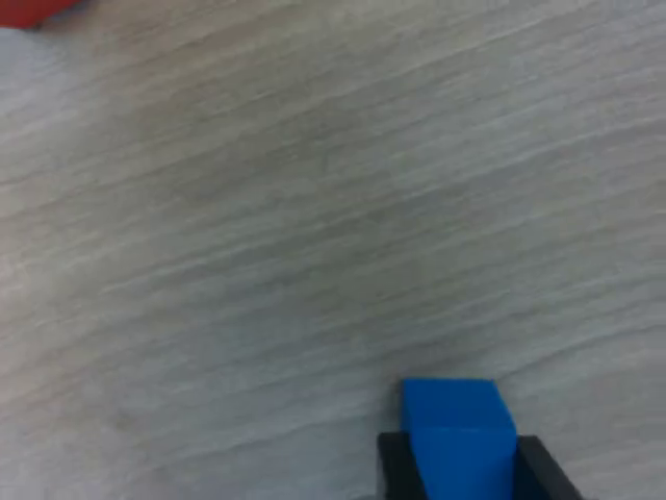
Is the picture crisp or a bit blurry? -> A bit blurry
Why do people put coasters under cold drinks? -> To protect the table from moisture
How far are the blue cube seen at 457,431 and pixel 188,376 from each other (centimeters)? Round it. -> Roughly 8 centimetres
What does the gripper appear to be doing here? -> It seems to be gripping a small blue block.
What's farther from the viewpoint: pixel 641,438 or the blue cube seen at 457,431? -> Pixel 641,438
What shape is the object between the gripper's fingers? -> Block-like, roughly a cube
